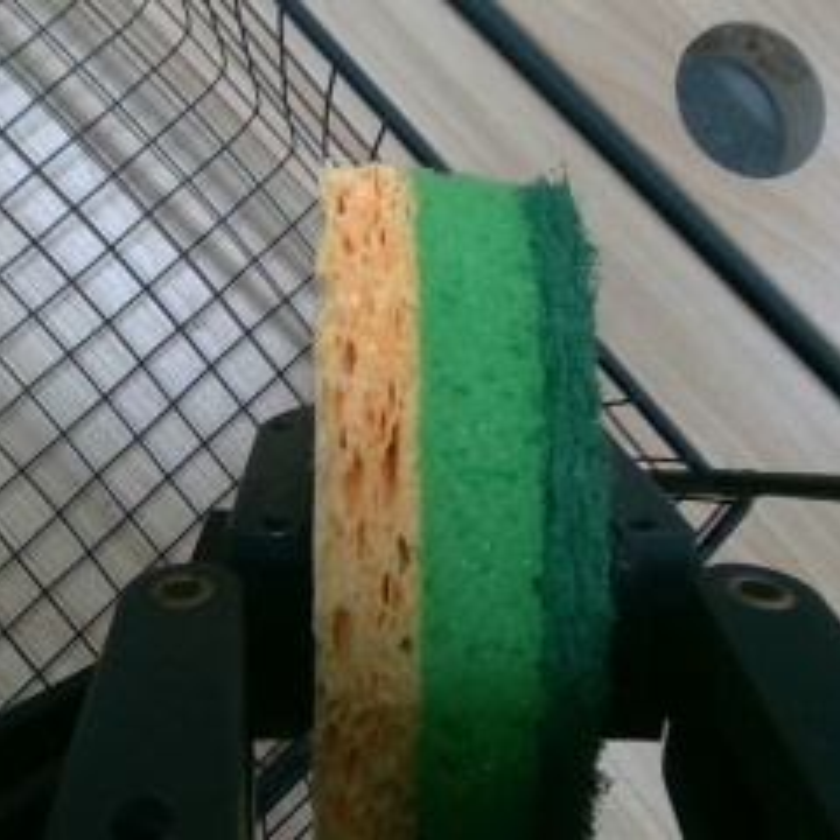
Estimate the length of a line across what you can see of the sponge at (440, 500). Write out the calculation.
Physical size ≈ 2.6 cm
Edge pixels: (316, 500), (607, 500)
Apparent size = 607 - 316 = 291 px
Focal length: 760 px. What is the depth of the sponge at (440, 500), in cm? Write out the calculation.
Depth = focal length * physical size / apparent size = 760 * 2.6 / 291 = 6.8 cm
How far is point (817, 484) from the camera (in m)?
0.104
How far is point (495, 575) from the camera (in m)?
0.065
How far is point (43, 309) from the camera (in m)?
0.185
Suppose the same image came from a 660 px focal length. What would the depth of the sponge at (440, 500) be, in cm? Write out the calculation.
Depth = focal length * physical size / apparent size = 660 * 2.6 / 291 = 5.9 cm
